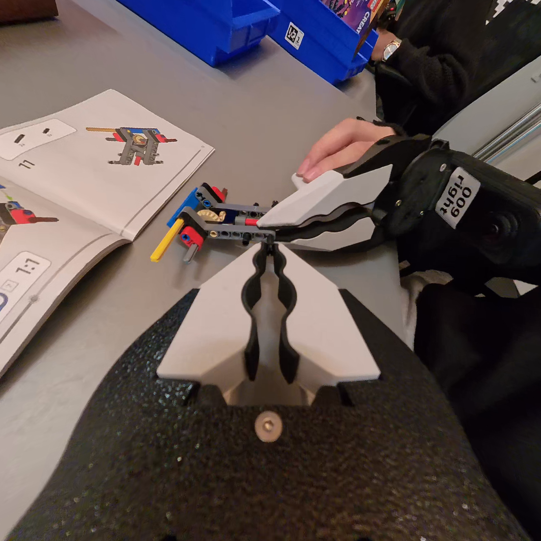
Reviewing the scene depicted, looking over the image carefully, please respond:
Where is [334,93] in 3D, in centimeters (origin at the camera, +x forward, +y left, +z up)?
(45.8, -12.8, 35.7)

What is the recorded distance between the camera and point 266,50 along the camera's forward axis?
1.370ft

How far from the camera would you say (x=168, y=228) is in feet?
0.568

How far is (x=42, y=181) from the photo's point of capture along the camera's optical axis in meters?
0.146

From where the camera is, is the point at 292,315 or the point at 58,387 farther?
the point at 58,387

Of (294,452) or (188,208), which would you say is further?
(188,208)

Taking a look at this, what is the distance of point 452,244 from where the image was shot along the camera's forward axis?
262 millimetres

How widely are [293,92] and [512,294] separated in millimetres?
487

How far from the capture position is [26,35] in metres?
0.201

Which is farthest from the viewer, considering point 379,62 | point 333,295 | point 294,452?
point 379,62

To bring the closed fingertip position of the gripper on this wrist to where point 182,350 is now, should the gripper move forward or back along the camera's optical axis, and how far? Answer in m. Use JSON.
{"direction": "back", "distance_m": 0.082}

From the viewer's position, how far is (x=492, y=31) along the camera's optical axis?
923mm

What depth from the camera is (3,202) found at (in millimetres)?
118

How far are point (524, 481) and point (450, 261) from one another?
20.6 cm

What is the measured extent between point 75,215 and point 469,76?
108.5 cm

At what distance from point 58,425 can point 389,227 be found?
0.247 m

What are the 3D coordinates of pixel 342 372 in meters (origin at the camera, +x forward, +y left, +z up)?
(0.065, -0.021, -0.029)

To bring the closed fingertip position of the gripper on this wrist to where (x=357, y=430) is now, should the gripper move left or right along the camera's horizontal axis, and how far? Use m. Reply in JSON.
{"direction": "right", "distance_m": 0.019}

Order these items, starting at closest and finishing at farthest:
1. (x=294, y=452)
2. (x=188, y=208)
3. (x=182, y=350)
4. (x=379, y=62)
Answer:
(x=294, y=452) → (x=182, y=350) → (x=188, y=208) → (x=379, y=62)

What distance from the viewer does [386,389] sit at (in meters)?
0.061

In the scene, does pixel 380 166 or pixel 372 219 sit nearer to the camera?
pixel 380 166

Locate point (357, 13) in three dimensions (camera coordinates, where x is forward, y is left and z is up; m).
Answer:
(0.489, -0.188, 0.554)

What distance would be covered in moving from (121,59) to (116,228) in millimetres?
219

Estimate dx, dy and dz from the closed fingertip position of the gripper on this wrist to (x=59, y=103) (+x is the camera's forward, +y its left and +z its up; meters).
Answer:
(0.030, 0.170, 0.120)

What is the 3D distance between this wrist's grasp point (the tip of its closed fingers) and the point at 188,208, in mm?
59

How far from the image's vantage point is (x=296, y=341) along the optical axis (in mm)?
74
